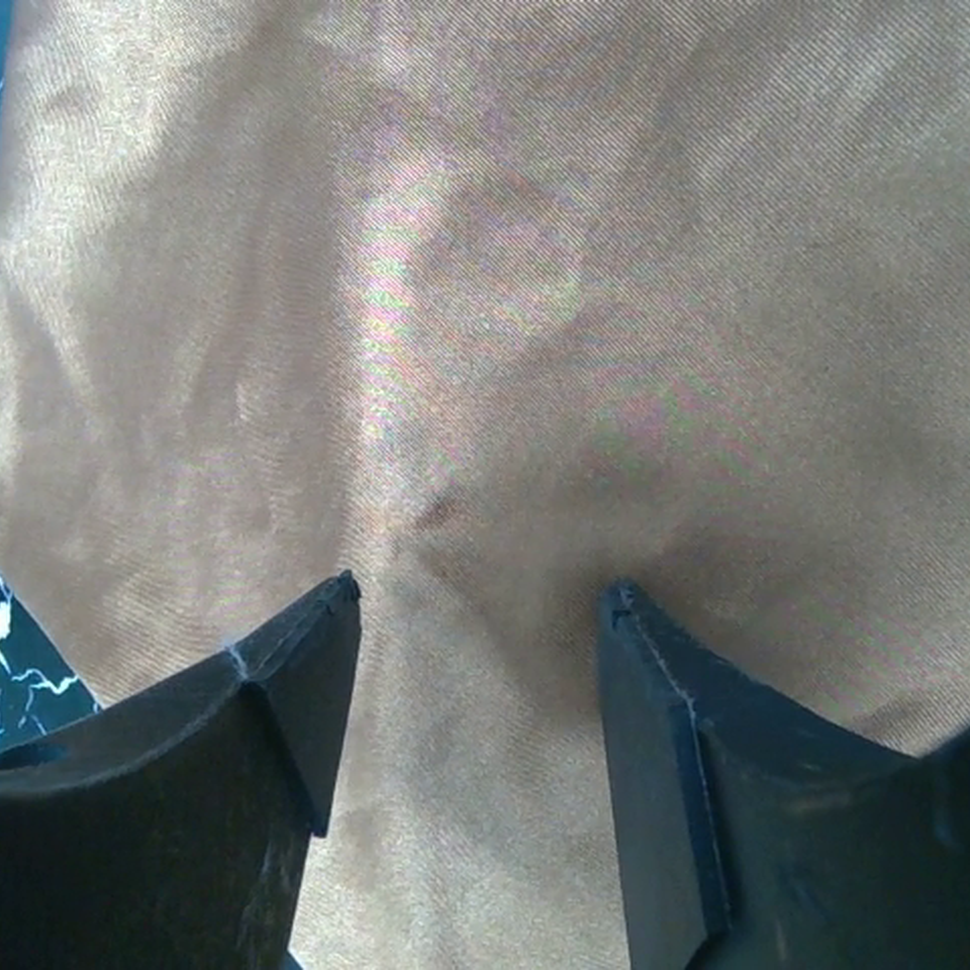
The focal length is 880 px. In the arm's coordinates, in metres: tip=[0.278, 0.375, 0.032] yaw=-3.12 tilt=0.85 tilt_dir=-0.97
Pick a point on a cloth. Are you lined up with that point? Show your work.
Cloth: pixel (815, 312)
Going straight down, the gripper lands at: (512, 577)
Error right in the image ≈ 0.051 m
Error up in the image ≈ 0.047 m
Image right, in the arm's axes = (cos(yaw), sin(yaw)) = (cos(-3.12), sin(-3.12)) = (-1.000, -0.022)
Image up, in the arm's axes = (-sin(yaw), cos(yaw)) = (0.022, -1.000)
Move = error right · image right + error up · image up = 0.051 · (-1.000, -0.022) + 0.047 · (0.022, -1.000) = (-0.050, -0.048) m
Target = tip + move = (0.278, 0.375) + (-0.050, -0.048) = (0.228, 0.327) m
Distance to move = √((-0.050)² + (-0.048)²) = 0.069 m
Lined up (within 0.02 m)? 0.069 ≥ 0.02, so no
